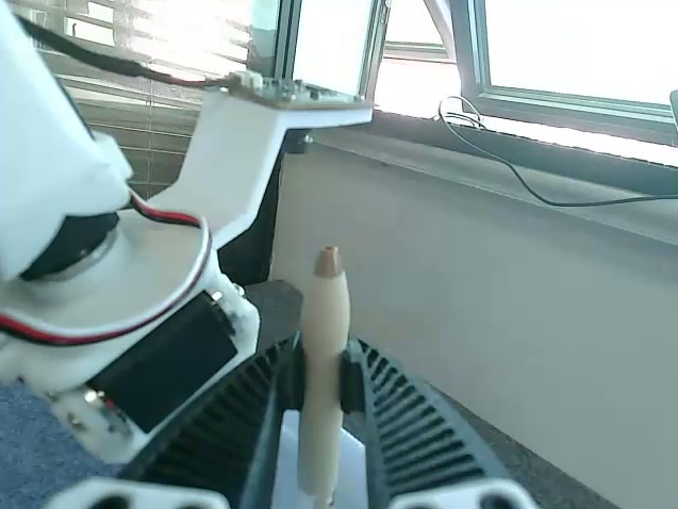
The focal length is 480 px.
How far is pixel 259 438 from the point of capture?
9.1 cm

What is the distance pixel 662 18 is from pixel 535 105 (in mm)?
238

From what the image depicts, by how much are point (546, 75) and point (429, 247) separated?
1.614ft

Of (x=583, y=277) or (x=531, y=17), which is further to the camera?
(x=531, y=17)

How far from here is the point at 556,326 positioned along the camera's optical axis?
43.3cm

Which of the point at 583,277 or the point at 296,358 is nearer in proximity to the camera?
the point at 296,358

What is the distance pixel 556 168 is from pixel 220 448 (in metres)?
0.381

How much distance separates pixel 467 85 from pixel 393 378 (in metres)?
0.845

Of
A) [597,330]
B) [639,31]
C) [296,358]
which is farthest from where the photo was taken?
[639,31]

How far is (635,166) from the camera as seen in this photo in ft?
1.161

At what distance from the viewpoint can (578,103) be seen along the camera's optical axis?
804mm

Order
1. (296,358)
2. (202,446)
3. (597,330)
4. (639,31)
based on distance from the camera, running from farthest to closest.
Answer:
(639,31) → (597,330) → (296,358) → (202,446)

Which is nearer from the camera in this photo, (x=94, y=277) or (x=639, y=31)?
(x=94, y=277)

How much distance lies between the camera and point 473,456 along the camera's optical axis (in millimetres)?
85

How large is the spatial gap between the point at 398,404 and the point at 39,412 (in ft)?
1.292

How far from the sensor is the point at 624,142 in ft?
2.536

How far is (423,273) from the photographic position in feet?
1.770

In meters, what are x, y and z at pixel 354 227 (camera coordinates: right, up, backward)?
(0.020, 0.035, -0.611)

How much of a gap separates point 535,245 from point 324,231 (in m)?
0.297

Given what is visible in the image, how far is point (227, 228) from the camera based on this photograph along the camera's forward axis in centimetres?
13.4

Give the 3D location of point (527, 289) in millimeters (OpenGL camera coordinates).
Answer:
(178, -33, -449)

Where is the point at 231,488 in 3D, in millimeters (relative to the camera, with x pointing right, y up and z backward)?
(-18, -38, -79)

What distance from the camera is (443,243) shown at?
515 mm
